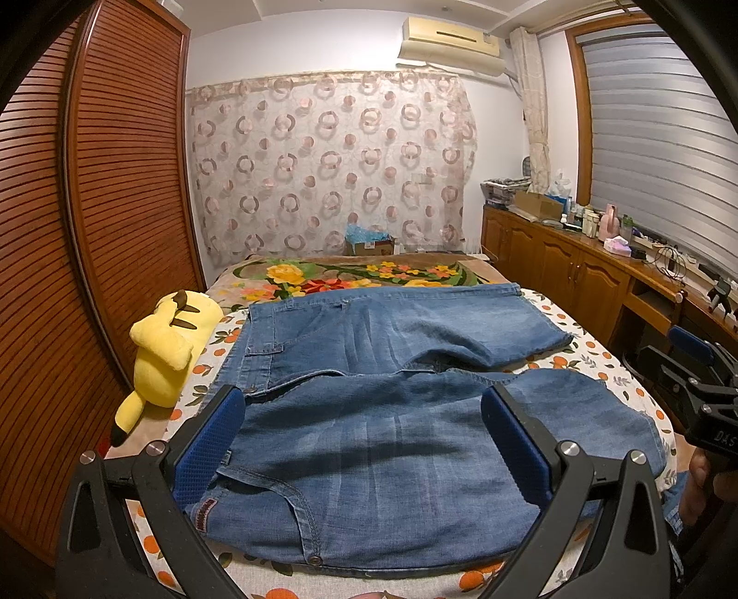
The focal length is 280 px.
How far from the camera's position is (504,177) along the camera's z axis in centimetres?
205.7

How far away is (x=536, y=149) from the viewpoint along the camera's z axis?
5.394 feet

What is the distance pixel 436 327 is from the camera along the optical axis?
1.342 ft

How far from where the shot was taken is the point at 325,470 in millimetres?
214

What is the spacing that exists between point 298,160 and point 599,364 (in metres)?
2.106

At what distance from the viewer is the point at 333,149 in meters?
1.856

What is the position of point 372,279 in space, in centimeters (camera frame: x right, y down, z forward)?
(5.2, -14.6, 133.4)

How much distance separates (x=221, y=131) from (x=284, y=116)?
1.608ft

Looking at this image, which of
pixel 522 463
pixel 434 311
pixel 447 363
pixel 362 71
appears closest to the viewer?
pixel 522 463

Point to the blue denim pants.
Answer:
(383, 414)

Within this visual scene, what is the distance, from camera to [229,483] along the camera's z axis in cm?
20.5

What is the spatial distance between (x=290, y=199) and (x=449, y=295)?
1809 millimetres

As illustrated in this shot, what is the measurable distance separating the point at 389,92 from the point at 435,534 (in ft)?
7.727

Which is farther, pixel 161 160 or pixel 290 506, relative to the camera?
pixel 161 160

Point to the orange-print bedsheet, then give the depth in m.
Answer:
(596, 355), 0.353 m

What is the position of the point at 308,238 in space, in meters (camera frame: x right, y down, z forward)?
(-0.404, -0.559, 2.141)

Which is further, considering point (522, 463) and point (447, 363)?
point (447, 363)

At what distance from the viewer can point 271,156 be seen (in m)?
1.812

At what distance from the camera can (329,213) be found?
2.078m
